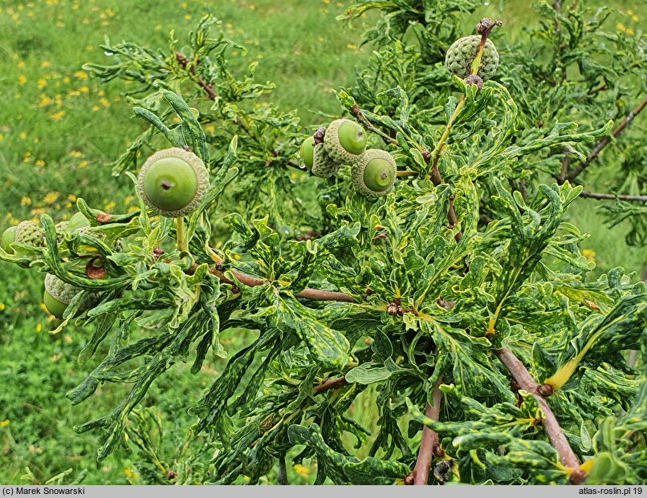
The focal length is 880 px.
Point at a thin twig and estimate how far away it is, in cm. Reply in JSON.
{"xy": [261, 281], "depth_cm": 27.2}
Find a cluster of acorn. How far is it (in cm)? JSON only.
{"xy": [350, 154], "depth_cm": 29.5}
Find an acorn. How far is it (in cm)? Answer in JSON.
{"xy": [173, 182], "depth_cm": 24.4}
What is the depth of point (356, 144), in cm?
29.3
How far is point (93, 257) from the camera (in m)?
0.25
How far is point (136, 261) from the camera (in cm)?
24.9
